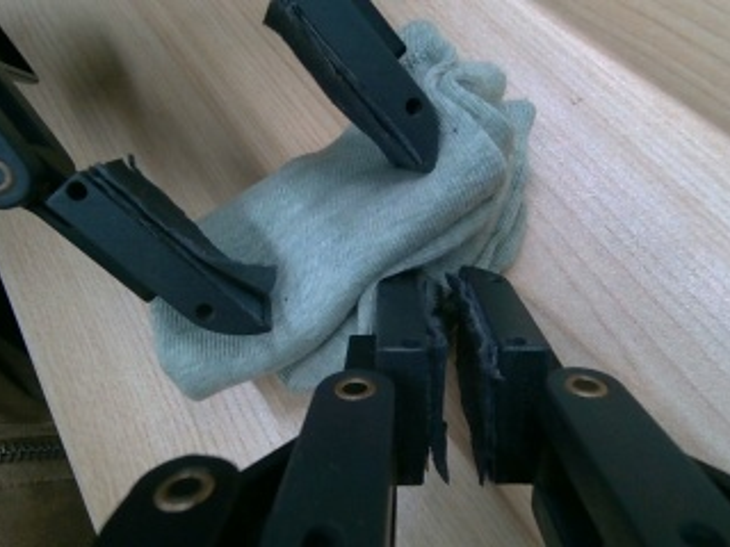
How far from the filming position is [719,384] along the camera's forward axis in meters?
0.094

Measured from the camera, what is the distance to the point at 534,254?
0.373ft

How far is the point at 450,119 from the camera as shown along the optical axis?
0.089 metres

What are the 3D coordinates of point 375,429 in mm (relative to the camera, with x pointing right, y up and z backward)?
(1, -17, -54)

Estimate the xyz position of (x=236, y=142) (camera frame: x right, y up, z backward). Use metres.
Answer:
(-0.038, 0.039, -0.150)

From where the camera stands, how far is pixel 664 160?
0.367 ft

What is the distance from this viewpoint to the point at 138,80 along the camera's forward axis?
17.1 centimetres

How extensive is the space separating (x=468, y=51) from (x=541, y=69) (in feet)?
0.070

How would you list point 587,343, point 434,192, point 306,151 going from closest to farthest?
point 434,192, point 587,343, point 306,151

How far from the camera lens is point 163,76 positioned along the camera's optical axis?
0.553 ft

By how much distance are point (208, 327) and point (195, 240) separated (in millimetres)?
16

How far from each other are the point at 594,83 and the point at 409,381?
101mm

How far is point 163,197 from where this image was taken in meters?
0.100

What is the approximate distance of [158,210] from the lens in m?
0.093

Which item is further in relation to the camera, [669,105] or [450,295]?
[669,105]

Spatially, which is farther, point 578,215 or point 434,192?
point 578,215

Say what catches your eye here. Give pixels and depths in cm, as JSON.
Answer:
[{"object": "sock", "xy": [471, 126], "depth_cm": 8.3}]
